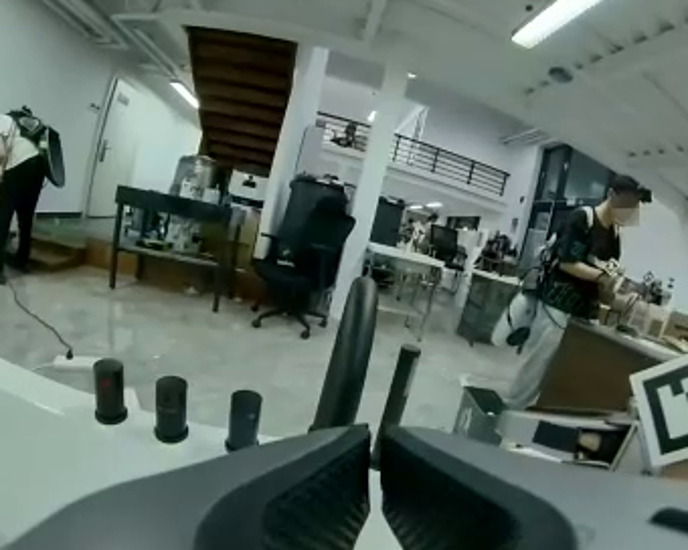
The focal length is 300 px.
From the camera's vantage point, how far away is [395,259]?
117.61 inches

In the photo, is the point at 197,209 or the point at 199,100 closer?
the point at 197,209

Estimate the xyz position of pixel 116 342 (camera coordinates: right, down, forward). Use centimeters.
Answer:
(-140.6, 41.0, 165.8)

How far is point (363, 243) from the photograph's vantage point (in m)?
2.987

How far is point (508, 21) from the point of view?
76.00 inches

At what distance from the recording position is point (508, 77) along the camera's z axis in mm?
2766

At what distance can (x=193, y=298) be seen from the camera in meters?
2.719

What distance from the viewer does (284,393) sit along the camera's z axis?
161.5 cm

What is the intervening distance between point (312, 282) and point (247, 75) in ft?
9.479

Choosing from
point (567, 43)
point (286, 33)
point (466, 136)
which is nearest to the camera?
point (567, 43)

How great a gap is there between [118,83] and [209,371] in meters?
4.611

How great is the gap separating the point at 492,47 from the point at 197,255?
354.7 centimetres

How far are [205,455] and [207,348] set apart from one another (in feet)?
5.554

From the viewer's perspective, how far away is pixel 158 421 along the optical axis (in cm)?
37.9

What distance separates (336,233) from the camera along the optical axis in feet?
9.021

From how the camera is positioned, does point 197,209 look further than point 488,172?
No

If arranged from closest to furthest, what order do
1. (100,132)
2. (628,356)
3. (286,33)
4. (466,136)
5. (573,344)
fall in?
(628,356)
(573,344)
(286,33)
(100,132)
(466,136)

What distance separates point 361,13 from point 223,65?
1.910 m

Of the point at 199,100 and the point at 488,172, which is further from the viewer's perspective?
the point at 488,172

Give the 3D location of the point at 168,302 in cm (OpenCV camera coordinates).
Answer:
(-151.5, 23.2, 248.8)

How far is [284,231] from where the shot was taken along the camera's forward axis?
129.24 inches

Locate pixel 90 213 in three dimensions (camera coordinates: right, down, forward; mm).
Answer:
(-3793, -913, 3882)

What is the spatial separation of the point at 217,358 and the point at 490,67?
3727mm
